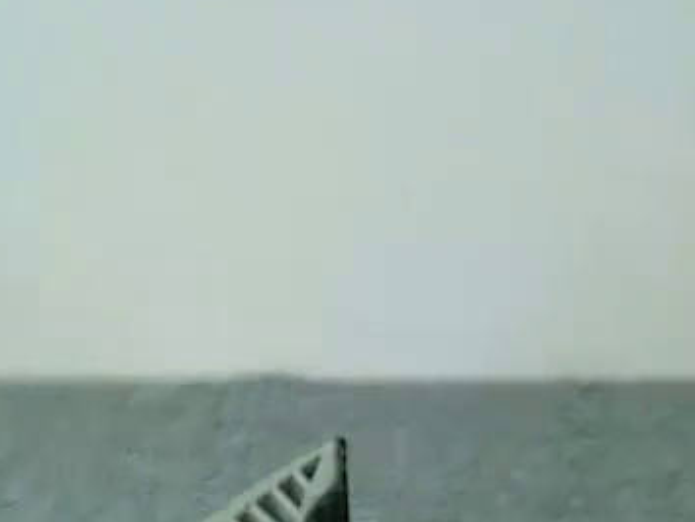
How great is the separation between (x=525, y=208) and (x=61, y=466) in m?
0.257

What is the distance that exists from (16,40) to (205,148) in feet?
0.325

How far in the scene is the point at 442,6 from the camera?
0.421 meters

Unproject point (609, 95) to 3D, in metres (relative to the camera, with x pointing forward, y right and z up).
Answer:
(0.425, 0.127, 0.081)

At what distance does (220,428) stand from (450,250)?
153 millimetres

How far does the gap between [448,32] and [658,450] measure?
224mm

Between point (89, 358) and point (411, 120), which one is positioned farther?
point (89, 358)

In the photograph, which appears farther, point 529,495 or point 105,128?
point 105,128

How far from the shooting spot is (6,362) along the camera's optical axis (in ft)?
1.803

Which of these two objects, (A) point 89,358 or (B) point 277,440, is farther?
(A) point 89,358

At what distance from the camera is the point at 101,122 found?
470 millimetres

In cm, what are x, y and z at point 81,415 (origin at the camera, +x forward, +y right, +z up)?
(43.8, -12.7, -7.4)

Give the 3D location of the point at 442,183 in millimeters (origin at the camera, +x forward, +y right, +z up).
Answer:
(459, 49, 40)

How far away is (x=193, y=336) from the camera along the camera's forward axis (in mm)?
522

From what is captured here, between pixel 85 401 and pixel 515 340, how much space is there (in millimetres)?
229

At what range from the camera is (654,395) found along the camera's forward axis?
435 millimetres

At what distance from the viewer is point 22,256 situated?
0.517 m

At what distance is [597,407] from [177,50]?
0.886ft

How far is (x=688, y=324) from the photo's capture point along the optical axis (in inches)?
19.01

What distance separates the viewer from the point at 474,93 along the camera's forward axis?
435 mm

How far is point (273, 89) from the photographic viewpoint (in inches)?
17.62
